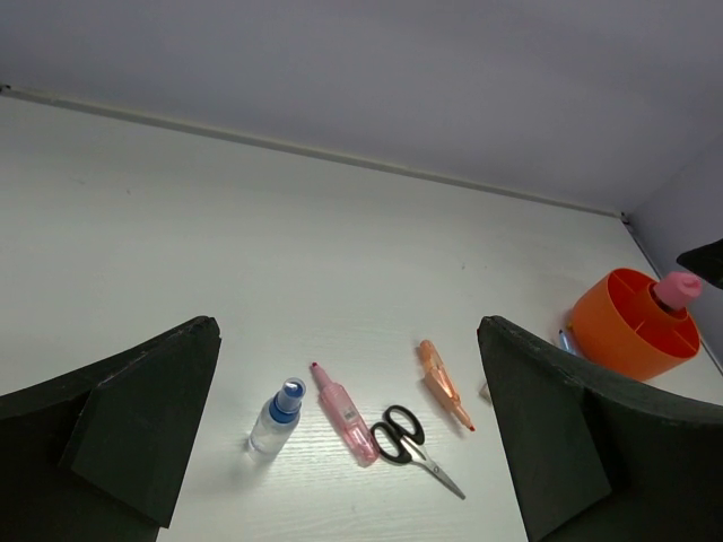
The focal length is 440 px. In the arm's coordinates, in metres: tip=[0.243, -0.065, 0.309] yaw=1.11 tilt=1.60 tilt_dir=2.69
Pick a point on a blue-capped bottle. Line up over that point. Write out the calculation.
Blue-capped bottle: at (276, 414)
Going straight down, the gripper lands at: (239, 520)
Offset right in the image ≈ 0.008 m
Offset up in the image ≈ 0.056 m
Image right, in the arm's axes = (cos(yaw), sin(yaw)) = (cos(1.11), sin(1.11)) = (0.445, 0.896)
Image up, in the arm's axes = (-sin(yaw), cos(yaw)) = (-0.896, 0.445)
Move = offset right × image right + offset up × image up = 0.008 × (0.445, 0.896) + 0.056 × (-0.896, 0.445) = (-0.047, 0.032) m
Target = tip + move = (0.243, -0.065) + (-0.047, 0.032) = (0.196, -0.033) m
Distance to move = √((-0.047)² + 0.032²) = 0.057 m
Lined up before the move (within 0.02 m)? 0.057 ≥ 0.02, so no
